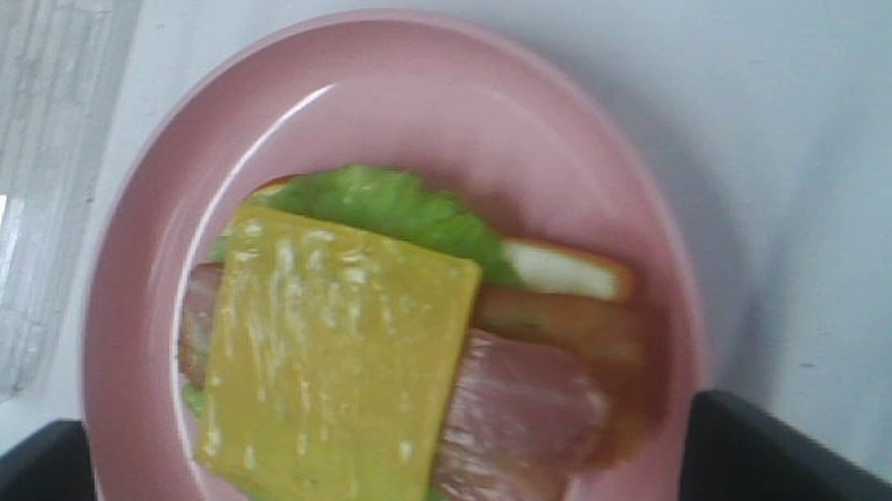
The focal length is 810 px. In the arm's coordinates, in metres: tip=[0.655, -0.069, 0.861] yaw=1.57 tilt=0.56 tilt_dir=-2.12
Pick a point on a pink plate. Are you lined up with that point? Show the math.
Pink plate: at (428, 95)
Spot straight below the gripper: (549, 345)
Error right in the image ~ -0.049 m
Error up in the image ~ 0.069 m
Image right, in the arm's axes = (cos(yaw), sin(yaw)) = (cos(1.57), sin(1.57)) = (0.001, 1.000)
Image up, in the arm's axes = (-sin(yaw), cos(yaw)) = (-1.000, 0.001)
Move = error right * image right + error up * image up = -0.049 * (0.001, 1.000) + 0.069 * (-1.000, 0.001) = (-0.069, -0.049) m
Goal = tip + move = (0.655, -0.069) + (-0.069, -0.049) = (0.586, -0.118) m
Length of the move = sqrt((-0.069)**2 + (-0.049)**2) = 0.085 m
Lined up (within 0.02 m)? 0.085 >= 0.02, so no
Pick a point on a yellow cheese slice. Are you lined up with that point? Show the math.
Yellow cheese slice: at (342, 319)
Spot straight below the gripper: (549, 345)
Error right in the image ~ -0.060 m
Error up in the image ~ 0.002 m
Image right, in the arm's axes = (cos(yaw), sin(yaw)) = (cos(1.57), sin(1.57)) = (0.001, 1.000)
Image up, in the arm's axes = (-sin(yaw), cos(yaw)) = (-1.000, 0.001)
Move = error right * image right + error up * image up = -0.060 * (0.001, 1.000) + 0.002 * (-1.000, 0.001) = (-0.002, -0.060) m
Goal = tip + move = (0.655, -0.069) + (-0.002, -0.060) = (0.653, -0.129) m
Length of the move = sqrt((-0.002)**2 + (-0.060)**2) = 0.060 m
Lined up (within 0.02 m)? 0.060 >= 0.02, so no
